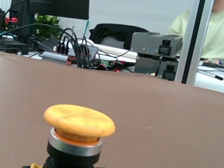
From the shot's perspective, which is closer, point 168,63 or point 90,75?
point 90,75

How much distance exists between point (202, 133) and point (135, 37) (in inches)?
16.51

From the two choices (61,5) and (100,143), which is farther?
(61,5)

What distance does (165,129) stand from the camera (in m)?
0.353

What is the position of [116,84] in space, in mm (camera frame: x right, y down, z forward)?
(7, 2, 560)

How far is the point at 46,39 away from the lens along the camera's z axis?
1048 mm

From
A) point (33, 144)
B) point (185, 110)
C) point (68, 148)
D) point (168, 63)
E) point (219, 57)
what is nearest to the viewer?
point (68, 148)

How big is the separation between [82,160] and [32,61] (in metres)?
0.637

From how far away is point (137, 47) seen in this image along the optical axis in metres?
0.725

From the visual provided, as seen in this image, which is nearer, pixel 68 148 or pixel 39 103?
pixel 68 148

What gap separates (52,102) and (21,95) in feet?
0.183

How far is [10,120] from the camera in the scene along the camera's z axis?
30.6 centimetres

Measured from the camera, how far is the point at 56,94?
43.7 cm

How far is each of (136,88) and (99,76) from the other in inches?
4.32

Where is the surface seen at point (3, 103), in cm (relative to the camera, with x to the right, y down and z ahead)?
(-16.2, 2.8, 36.0)

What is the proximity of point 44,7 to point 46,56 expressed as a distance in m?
0.326

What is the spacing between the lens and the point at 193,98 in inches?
20.31

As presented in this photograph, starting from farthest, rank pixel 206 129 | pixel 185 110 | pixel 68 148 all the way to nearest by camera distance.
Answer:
1. pixel 185 110
2. pixel 206 129
3. pixel 68 148

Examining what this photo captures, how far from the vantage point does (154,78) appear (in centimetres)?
59.9

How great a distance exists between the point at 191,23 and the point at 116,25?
172.5cm

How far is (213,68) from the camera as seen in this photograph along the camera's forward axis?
1.143m

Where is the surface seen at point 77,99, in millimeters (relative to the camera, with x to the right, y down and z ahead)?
(-59, 26, 427)

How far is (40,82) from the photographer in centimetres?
50.0
